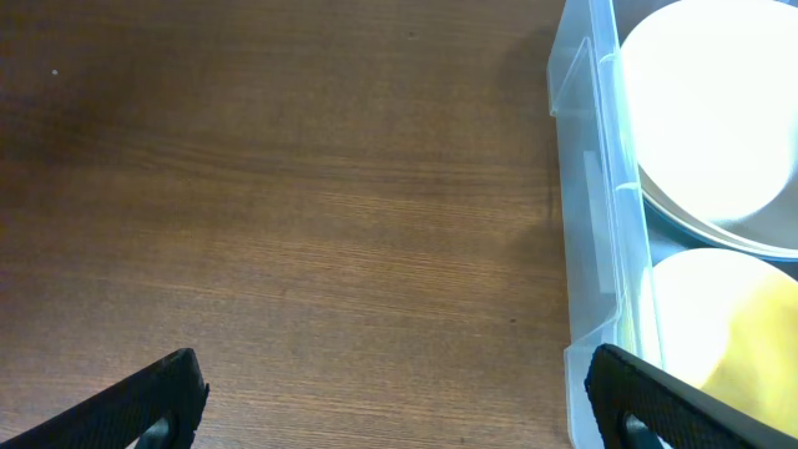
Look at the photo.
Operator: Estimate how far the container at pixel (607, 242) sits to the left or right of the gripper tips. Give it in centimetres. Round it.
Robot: right 11 cm
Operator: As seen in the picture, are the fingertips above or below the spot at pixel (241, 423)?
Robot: above
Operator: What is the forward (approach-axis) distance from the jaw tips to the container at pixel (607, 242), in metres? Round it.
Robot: 0.11 m
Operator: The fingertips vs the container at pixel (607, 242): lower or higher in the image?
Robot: lower
